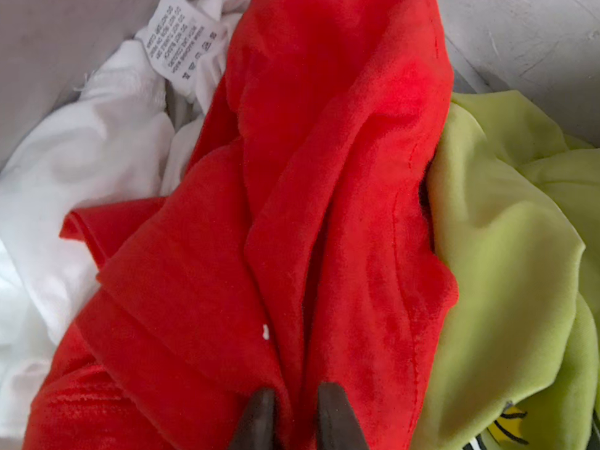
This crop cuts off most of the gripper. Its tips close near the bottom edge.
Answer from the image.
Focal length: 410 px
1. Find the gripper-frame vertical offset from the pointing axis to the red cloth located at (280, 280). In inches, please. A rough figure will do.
The gripper should go 1 inch up.
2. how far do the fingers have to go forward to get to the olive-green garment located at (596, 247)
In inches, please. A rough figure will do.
Roughly 3 inches ahead of the tips.
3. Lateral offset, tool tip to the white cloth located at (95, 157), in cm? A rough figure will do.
Around 7 centimetres to the left.
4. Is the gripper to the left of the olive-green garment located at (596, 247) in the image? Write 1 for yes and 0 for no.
1
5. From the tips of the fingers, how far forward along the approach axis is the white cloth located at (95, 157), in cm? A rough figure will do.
Approx. 7 centimetres.
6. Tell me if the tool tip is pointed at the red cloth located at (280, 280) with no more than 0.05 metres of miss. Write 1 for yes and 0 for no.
1
